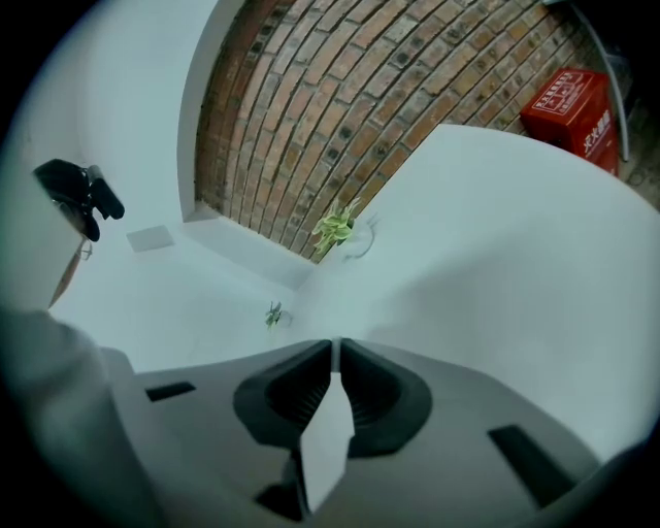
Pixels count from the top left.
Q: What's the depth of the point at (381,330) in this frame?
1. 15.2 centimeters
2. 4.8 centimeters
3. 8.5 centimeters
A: 1. 15.2 centimeters
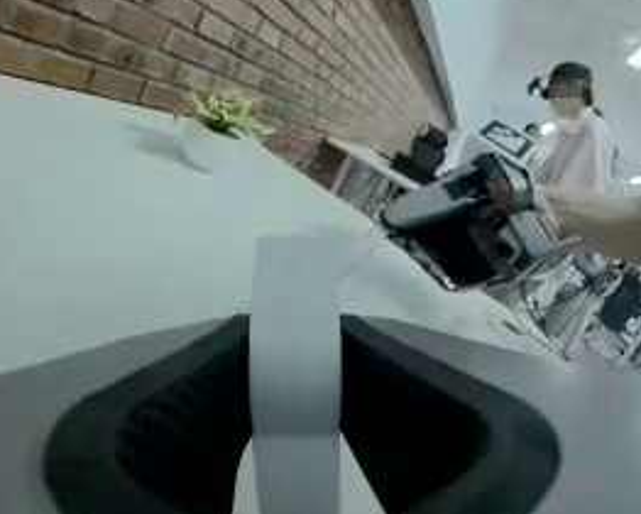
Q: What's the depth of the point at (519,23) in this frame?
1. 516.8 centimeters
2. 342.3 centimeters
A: 2. 342.3 centimeters
